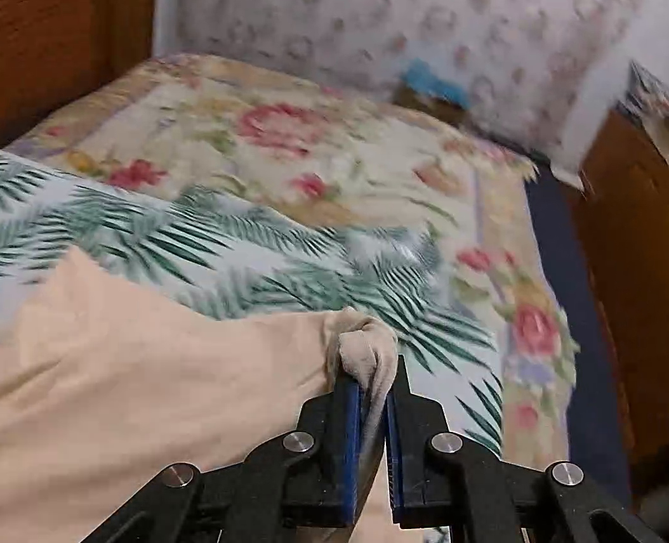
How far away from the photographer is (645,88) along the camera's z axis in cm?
119.1

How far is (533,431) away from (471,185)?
0.70 m

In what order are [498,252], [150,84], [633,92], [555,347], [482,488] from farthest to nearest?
[633,92] → [150,84] → [498,252] → [555,347] → [482,488]

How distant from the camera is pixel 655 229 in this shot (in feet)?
3.46

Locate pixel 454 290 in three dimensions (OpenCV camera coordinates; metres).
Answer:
(0.218, 0.035, 0.702)

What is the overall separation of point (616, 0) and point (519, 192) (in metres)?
1.15

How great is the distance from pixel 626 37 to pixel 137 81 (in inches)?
77.39

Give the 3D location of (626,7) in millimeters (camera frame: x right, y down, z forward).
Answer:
(1233, -1162, 1077)

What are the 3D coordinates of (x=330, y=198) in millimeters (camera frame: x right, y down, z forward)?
(-10, -154, 839)

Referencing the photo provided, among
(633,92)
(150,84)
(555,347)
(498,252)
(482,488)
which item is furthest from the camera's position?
(633,92)

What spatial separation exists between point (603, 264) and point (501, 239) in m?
0.85

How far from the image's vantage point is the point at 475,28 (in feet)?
4.65

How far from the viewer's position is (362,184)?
90.0 centimetres

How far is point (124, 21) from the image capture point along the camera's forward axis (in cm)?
96.8

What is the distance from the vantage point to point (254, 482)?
2.60 inches

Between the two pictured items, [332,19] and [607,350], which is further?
[332,19]

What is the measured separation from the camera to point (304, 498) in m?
0.07

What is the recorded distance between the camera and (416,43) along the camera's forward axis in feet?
5.04

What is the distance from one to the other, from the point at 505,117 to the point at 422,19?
0.60 meters

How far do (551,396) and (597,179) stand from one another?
1439 millimetres

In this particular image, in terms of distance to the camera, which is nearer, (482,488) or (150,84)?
(482,488)

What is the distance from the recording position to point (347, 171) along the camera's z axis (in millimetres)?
926

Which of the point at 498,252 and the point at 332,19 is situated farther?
the point at 332,19
